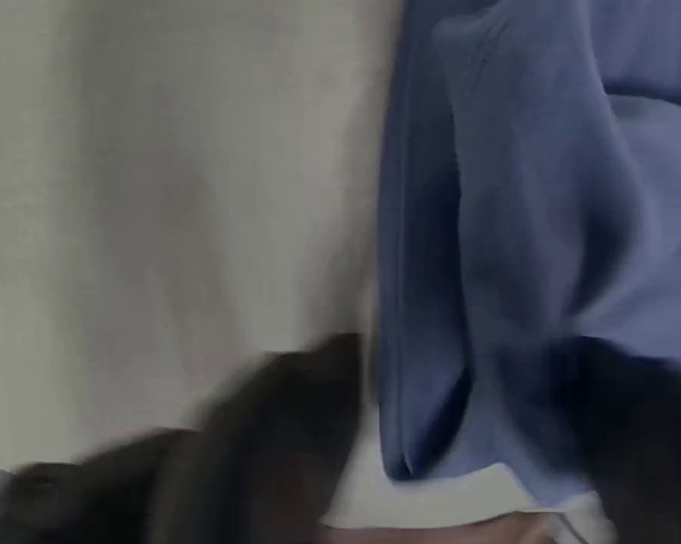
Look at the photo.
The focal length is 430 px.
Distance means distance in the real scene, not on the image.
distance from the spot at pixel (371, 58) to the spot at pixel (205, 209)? 6.0 cm
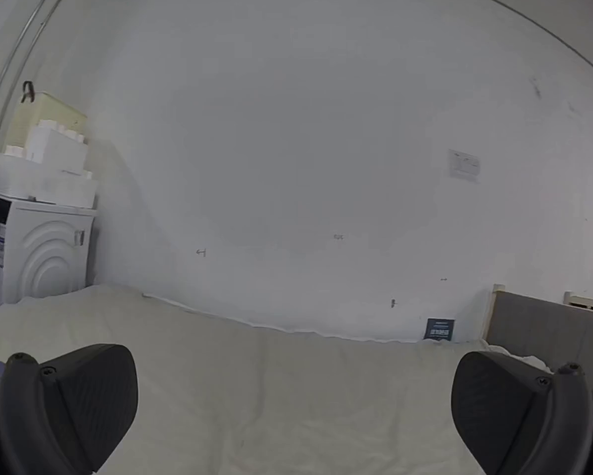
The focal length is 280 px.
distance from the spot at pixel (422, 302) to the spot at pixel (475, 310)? 37.3 cm
